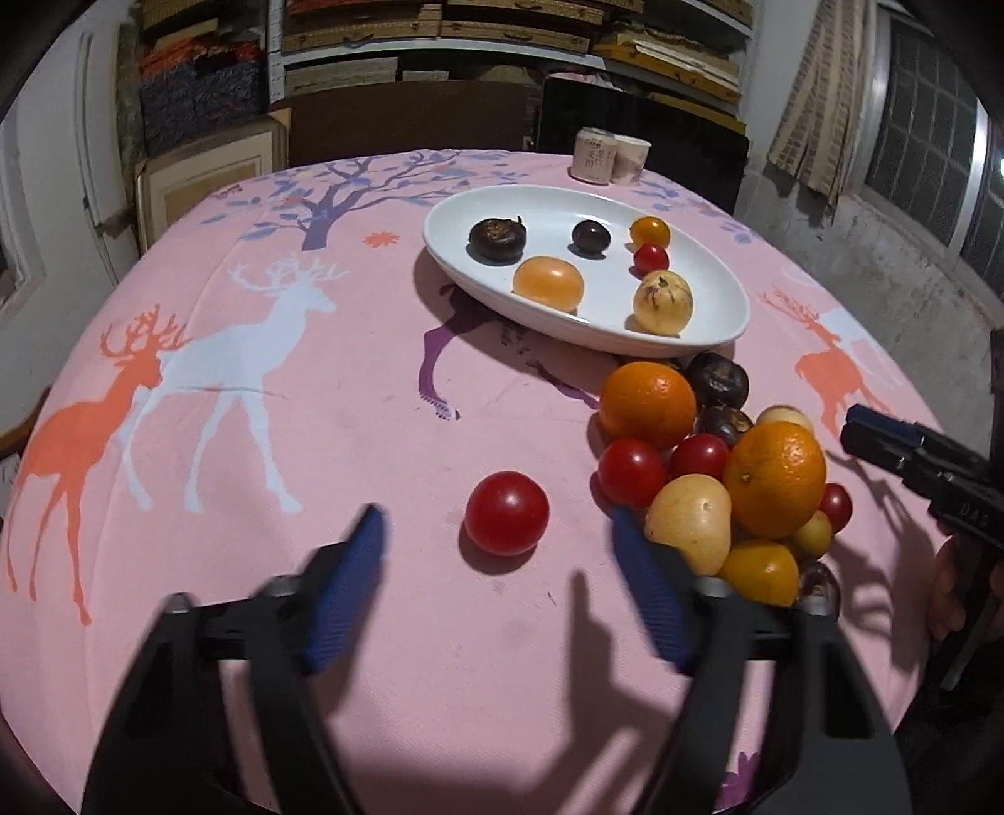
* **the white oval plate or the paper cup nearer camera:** The white oval plate
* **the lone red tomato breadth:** 0.029 meters
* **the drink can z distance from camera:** 0.482 meters
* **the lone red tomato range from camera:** 0.127 meters
